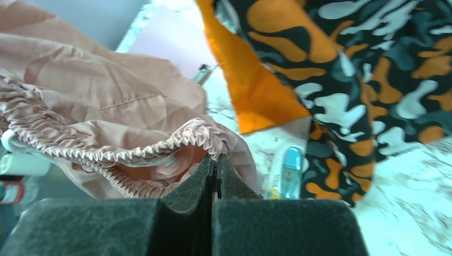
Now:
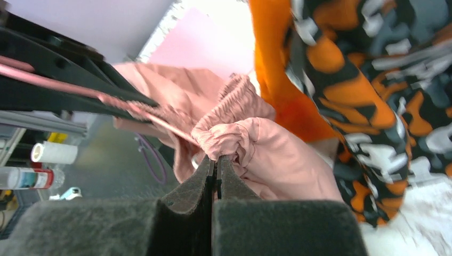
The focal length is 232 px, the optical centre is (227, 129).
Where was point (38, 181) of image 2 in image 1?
[6, 195]
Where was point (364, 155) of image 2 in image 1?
[321, 113]
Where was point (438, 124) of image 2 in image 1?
[406, 90]
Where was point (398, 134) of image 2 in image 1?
[347, 74]
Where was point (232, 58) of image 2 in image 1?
[202, 49]
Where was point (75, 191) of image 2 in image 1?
hidden
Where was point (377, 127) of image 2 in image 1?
[318, 62]
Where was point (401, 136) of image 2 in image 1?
[350, 77]
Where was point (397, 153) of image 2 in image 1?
[352, 102]
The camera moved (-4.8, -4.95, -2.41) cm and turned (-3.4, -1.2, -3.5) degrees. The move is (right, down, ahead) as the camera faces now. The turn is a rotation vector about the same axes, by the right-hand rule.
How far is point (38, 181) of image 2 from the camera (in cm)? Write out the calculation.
In image 1: (6, 195)
Lens distortion: small
Corrected for the turn = (6, 195) rotated by (3.4, 1.2, 3.5) degrees = (15, 166)
Shift in x = 15 − 38 = -23 px
Pixels from centre = 15 − 227 = -212 px
Depth = (focal length × move right − pixels from centre × move ahead) / shift = (232 × (-4.8) − (-212) × (-2.41)) / (-23) = (-1113.6 − 510.92) / (-23) = -1624.52 / (-23) = 70.6 cm
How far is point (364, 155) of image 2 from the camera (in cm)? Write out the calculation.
In image 1: (321, 113)
Lens distortion: small
Corrected for the turn = (321, 113) rotated by (3.4, 1.2, 3.5) degrees = (328, 105)
Shift in y = 105 − 155 = -50 px
Pixels from centre = 105 − 129 = -24 px
Depth = (focal length × move down − pixels from centre × move ahead) / shift = (232 × (-4.95) − (-24) × (-2.41)) / (-50) = (-1148.4 − 57.84) / (-50) = -1206.24 / (-50) = 24.1 cm
